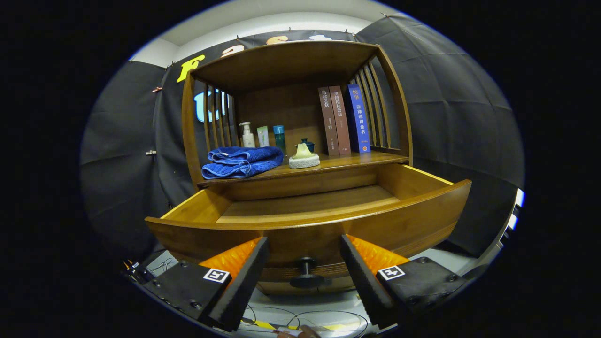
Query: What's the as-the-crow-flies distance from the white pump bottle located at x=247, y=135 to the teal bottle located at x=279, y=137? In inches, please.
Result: 5.0in
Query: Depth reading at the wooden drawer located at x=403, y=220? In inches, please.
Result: 5.2in
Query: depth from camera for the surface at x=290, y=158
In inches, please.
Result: 14.8in
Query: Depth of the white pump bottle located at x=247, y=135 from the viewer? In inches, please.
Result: 21.4in
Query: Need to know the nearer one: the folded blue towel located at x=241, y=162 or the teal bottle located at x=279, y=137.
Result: the folded blue towel
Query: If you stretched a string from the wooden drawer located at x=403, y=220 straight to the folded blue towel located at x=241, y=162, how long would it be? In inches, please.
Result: 13.2in
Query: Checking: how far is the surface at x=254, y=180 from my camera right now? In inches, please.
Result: 12.6in
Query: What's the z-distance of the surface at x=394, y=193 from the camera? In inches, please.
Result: 14.4in
